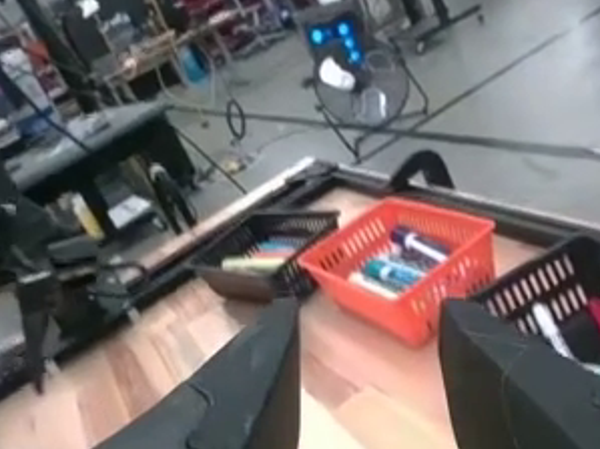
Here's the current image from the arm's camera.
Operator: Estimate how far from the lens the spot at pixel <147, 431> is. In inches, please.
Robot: 2.5 in.
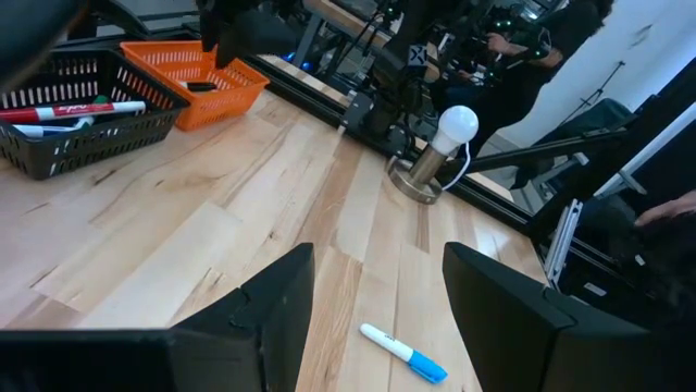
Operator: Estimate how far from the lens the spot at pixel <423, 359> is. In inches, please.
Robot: 12.3 in.
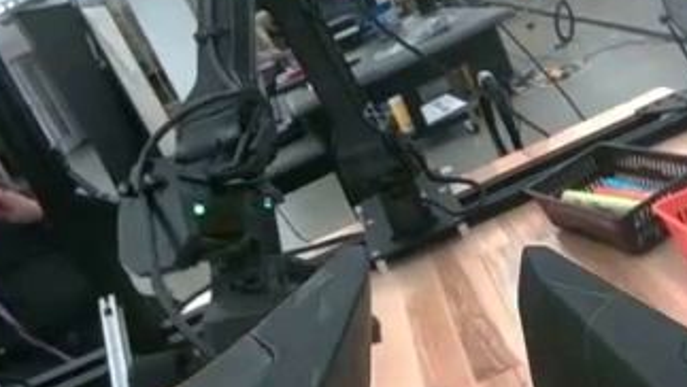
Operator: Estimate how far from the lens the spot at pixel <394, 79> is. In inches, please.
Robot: 49.1 in.
